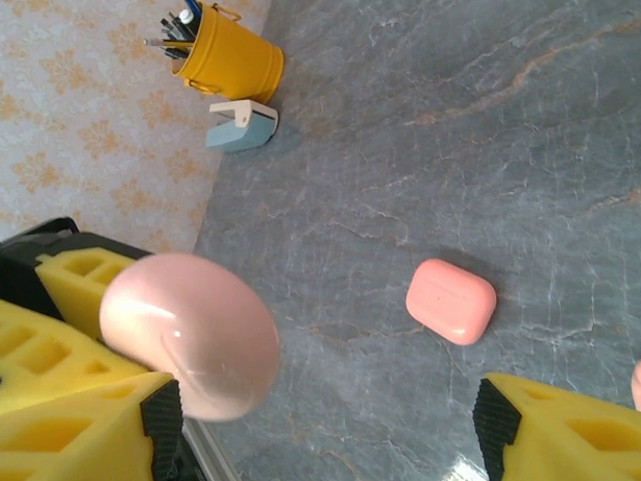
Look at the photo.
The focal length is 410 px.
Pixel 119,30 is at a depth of 0.577 m.
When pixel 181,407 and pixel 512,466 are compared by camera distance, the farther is pixel 181,407.
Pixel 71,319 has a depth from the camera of 0.135 m.
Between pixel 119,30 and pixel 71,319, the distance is 0.585 m.
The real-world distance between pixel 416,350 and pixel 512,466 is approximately 0.221 m.
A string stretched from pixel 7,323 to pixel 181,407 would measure 0.053 m.
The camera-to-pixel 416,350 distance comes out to 0.292 m.
